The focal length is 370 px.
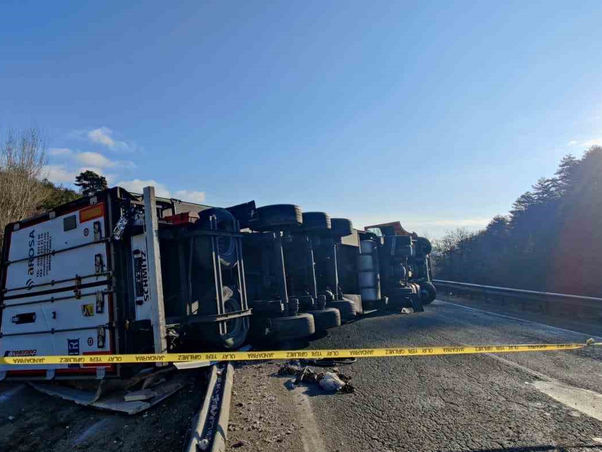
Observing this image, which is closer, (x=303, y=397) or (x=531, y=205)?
(x=303, y=397)

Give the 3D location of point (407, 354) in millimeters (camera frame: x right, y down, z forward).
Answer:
(1115, 1378, 4043)

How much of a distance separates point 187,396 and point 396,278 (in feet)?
23.9

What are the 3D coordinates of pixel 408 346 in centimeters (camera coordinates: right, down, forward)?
(181, 207, 648)

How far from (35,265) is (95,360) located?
7.89ft

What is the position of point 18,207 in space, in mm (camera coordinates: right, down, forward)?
(-17198, -1069, 20954)

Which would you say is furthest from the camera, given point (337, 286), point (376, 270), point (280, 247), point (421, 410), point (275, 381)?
point (376, 270)

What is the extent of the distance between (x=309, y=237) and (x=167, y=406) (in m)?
4.02

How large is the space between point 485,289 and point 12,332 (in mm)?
13799

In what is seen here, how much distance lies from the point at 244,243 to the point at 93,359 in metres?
3.14

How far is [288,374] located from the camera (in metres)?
5.15

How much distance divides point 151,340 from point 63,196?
3072cm

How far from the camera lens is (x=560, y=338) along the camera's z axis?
24.3 feet

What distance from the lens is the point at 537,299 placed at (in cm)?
1143

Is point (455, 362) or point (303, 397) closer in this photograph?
point (303, 397)

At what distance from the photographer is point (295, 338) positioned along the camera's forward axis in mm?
6329

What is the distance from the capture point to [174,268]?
16.5 feet

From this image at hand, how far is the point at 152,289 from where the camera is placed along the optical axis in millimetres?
4197

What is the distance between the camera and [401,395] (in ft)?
14.1

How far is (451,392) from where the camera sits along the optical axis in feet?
14.5

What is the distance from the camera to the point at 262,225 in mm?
6222

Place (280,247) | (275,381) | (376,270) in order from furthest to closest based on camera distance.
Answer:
(376,270) → (280,247) → (275,381)

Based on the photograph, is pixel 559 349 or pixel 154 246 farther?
pixel 559 349
